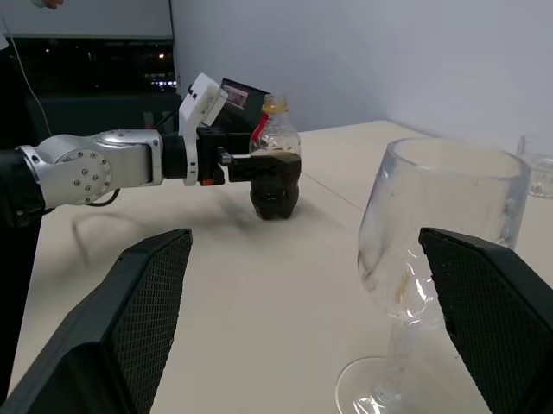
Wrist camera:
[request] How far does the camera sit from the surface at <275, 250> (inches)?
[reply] Its depth is about 15.0 inches.
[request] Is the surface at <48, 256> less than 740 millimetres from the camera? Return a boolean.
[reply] true
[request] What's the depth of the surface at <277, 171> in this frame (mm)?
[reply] Maybe 389 millimetres.
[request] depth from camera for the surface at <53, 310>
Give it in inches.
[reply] 11.5 inches from the camera.
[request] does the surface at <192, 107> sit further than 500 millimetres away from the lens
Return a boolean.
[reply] false
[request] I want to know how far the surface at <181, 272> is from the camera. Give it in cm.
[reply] Looks like 9.2 centimetres.
